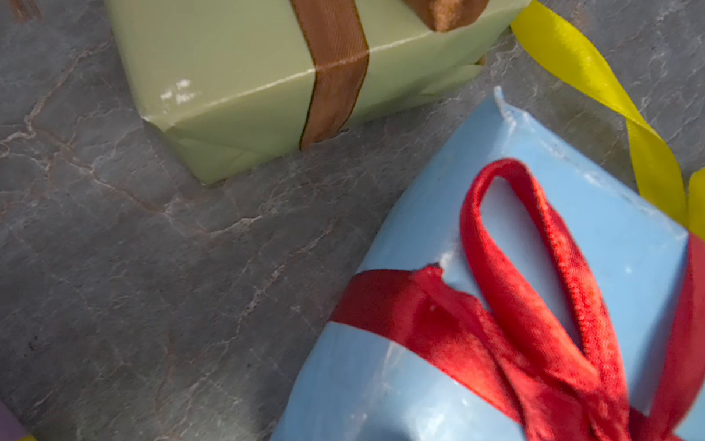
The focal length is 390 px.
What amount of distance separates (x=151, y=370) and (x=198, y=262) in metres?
0.046

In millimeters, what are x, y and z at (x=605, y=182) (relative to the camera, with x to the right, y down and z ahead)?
(62, -8, 108)

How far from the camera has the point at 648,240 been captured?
0.110m

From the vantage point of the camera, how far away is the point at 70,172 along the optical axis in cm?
15.8

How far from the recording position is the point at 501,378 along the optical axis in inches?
3.58

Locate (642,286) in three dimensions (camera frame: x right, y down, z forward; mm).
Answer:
(73, 17, 108)

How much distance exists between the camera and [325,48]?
0.413ft

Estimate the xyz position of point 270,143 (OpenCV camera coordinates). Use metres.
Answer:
(-0.033, -0.028, 0.156)

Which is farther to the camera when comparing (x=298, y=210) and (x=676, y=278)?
(x=298, y=210)

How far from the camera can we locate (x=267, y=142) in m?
0.153

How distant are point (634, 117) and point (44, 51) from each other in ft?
0.891

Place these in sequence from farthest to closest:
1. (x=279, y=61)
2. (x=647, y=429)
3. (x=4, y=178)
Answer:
1. (x=4, y=178)
2. (x=279, y=61)
3. (x=647, y=429)

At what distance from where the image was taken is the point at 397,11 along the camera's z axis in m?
0.133

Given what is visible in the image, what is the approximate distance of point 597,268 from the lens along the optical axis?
104mm

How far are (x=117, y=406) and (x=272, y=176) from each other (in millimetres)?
112

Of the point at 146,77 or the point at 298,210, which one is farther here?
the point at 298,210

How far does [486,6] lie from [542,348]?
10.3cm

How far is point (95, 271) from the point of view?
0.502 feet

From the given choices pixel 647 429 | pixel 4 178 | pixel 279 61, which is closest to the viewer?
pixel 647 429

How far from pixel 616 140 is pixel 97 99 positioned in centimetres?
25.3

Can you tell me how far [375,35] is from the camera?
13.0cm

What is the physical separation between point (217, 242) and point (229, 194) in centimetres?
2.1

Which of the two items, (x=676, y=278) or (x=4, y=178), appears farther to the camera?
(x=4, y=178)
